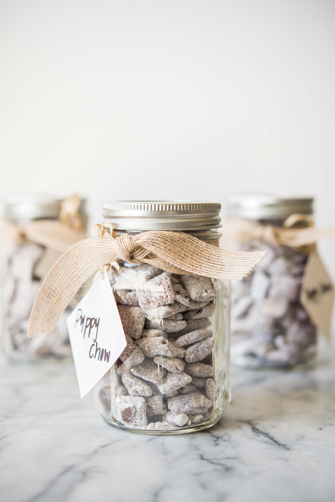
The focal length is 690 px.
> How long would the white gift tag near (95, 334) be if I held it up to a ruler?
roughly 0.074 m
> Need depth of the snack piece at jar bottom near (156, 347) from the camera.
roughly 0.391 m
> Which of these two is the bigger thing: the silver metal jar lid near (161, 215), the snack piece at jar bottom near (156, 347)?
the silver metal jar lid
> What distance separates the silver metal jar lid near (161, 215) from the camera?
roughly 0.396 m
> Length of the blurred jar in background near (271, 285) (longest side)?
roughly 0.131 m
